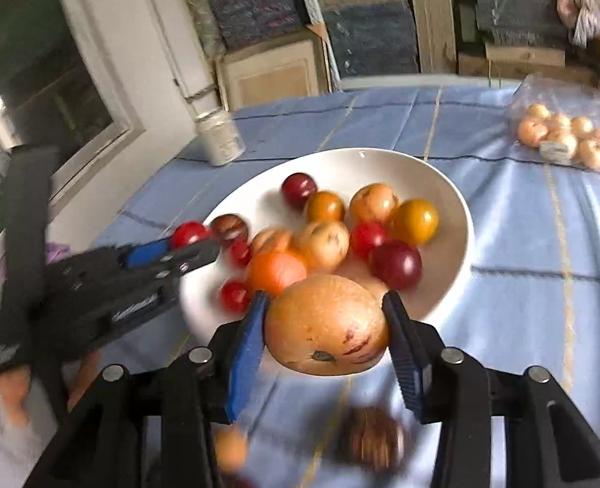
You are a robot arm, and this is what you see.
Input: Distance, point (x=392, y=97) to point (x=384, y=244), in cm?
Output: approx. 39 centimeters
Input: Does point (x=384, y=244) or point (x=320, y=218) sit farther from the camera?
Output: point (x=320, y=218)
Input: Point (x=344, y=29) and point (x=453, y=46): which one is nearer to the camera?
Output: point (x=453, y=46)
Input: Tell me how far into the scene point (x=392, y=97) sits, measured from the camera. Give it in cm.
Output: approx. 48 centimeters
Input: Point (x=327, y=333) — depth, in cm?
Output: approx. 10 centimeters
